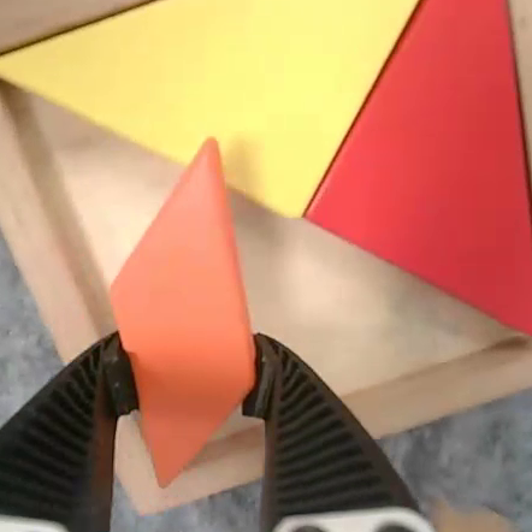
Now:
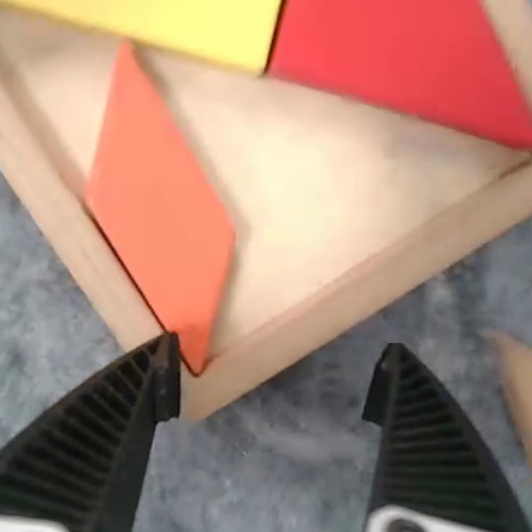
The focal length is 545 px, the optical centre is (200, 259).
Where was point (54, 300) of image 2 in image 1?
[35, 372]
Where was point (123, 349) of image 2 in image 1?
hidden
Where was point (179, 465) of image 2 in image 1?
out of view
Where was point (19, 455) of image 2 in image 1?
on the gripper
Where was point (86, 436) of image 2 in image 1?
on the gripper
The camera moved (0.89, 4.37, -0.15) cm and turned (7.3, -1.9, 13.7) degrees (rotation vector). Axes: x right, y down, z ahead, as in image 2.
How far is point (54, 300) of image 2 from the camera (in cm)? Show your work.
In image 1: (35, 372)
Lens distortion: small
Corrected for the turn = (35, 372) rotated by (-7.3, 1.9, -13.7) degrees = (89, 480)
Disparity in y = 480 - 300 = 180 px
Pixels from centre = 480 - 259 = 221 px
Depth = (focal length * move down - pixels from centre * move ahead) / disparity = (545 * 4.37 - 221 * (-0.15)) / 180 = (2381.65 - (-33.15)) / 180 = 2414.8 / 180 = 13.4 cm
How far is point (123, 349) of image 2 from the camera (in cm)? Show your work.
In image 1: hidden, so can't triangulate
Depth: about 13.7 cm
